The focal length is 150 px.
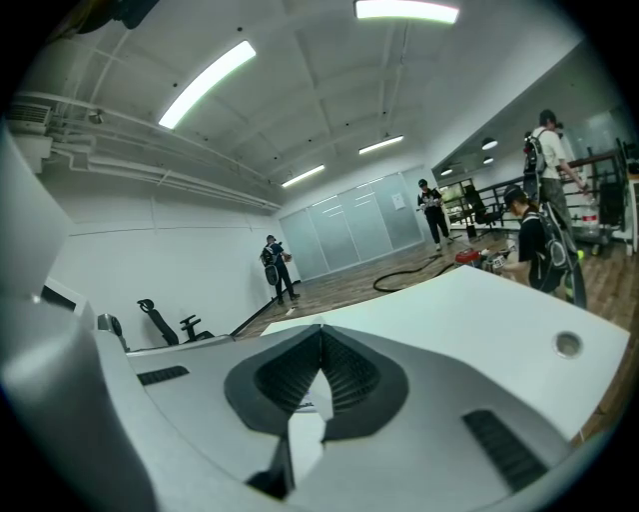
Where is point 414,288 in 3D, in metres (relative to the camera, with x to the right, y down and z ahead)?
(0.343, 0.130, 0.503)

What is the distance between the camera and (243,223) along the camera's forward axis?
11.720 feet

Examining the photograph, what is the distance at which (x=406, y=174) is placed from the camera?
12.920ft

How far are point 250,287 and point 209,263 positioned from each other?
1034 mm

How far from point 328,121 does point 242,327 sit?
4752mm

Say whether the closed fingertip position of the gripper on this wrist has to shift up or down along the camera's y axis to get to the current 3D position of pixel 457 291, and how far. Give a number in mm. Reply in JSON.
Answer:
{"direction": "down", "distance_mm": 62}

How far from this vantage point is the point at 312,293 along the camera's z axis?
3.400m

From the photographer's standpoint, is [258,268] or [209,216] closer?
[209,216]

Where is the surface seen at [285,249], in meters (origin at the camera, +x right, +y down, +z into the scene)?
(-1.236, -0.136, 4.909)

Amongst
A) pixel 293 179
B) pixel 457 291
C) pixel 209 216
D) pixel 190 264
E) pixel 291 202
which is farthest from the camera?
pixel 291 202

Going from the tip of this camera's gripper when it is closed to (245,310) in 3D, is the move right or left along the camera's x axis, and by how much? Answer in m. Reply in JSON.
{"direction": "left", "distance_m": 1.546}

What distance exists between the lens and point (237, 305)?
262.0cm

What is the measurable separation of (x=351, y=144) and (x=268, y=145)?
237.7cm

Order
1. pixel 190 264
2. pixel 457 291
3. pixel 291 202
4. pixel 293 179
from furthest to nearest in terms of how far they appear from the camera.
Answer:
1. pixel 291 202
2. pixel 293 179
3. pixel 190 264
4. pixel 457 291

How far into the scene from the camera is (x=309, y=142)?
3380 millimetres

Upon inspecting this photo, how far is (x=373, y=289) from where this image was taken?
7.767 feet

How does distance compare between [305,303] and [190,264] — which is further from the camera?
[305,303]

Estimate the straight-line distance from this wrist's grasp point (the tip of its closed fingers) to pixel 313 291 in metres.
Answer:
3.512

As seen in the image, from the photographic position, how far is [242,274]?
3037 millimetres

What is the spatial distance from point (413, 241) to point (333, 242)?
2477 mm

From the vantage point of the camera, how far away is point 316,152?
3761 millimetres

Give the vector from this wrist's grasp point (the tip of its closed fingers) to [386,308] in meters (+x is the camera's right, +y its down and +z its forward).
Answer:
(0.221, 0.129, 0.356)

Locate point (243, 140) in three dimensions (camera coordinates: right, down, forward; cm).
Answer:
(-160.9, -229.6, 243.5)

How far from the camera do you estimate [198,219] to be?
94.86 inches

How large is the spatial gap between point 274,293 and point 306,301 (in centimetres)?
117.0

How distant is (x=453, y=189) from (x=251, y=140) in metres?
6.139
